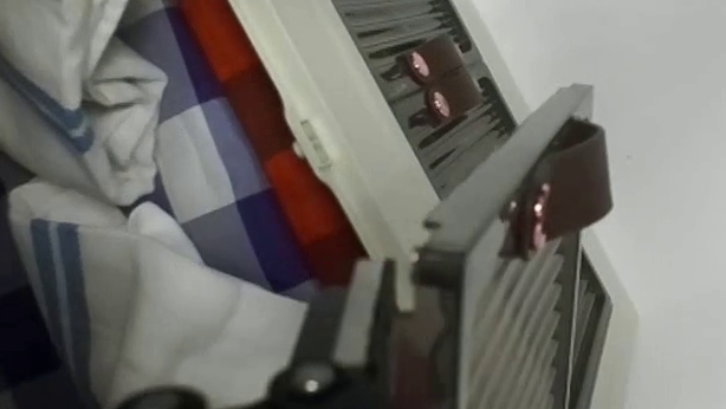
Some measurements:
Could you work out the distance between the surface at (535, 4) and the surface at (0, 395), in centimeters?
42.5

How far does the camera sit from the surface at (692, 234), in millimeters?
624

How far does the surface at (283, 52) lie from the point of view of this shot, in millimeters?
359

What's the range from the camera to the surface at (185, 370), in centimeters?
34.2

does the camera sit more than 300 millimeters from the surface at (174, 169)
yes

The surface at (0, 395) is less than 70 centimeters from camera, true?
yes

